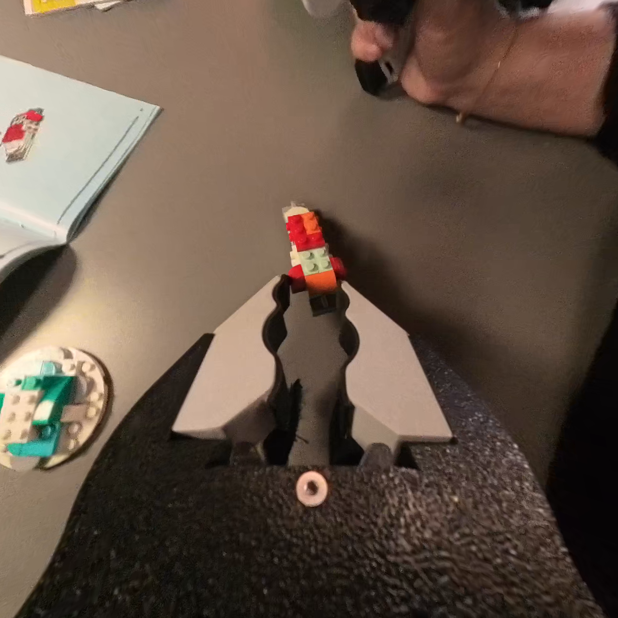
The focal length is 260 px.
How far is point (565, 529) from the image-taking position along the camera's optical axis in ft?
0.439

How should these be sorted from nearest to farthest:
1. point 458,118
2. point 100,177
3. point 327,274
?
point 327,274, point 100,177, point 458,118

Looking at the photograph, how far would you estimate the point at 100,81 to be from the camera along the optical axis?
0.211 meters

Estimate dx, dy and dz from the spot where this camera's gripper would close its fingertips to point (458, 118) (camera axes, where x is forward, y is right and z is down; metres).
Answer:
(0.056, 0.120, -0.138)

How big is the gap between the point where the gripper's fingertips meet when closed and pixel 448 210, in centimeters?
12.0

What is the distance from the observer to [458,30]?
14.9cm

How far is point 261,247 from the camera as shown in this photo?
6.94 inches

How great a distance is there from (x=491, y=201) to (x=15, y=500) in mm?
342

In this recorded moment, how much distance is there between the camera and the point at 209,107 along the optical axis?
0.679 ft

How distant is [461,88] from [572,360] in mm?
197

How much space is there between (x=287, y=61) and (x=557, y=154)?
0.759 feet

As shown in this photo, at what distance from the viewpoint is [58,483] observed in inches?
5.42

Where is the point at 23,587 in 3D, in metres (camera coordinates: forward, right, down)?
(0.126, -0.139, 0.136)

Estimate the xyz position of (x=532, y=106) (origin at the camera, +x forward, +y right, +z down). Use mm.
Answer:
(186, 160, -145)

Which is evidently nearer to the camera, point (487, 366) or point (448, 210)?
point (487, 366)

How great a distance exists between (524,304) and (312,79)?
0.787ft

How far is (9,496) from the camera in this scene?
136 mm

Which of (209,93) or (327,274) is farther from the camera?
(209,93)

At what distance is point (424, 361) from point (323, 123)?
0.206 metres

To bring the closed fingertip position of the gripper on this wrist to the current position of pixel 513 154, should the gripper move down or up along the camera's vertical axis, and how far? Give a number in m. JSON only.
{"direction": "up", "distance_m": 0.105}

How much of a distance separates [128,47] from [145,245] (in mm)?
193

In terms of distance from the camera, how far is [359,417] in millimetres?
69

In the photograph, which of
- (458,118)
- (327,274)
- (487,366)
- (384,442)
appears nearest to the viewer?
(384,442)

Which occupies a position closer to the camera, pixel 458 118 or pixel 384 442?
pixel 384 442

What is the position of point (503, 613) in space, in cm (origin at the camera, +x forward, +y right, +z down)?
(3.7, 2.8, 4.3)

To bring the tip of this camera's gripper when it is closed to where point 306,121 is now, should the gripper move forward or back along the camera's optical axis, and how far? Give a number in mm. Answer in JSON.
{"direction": "forward", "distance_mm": 54}

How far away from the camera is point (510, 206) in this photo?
0.620 feet
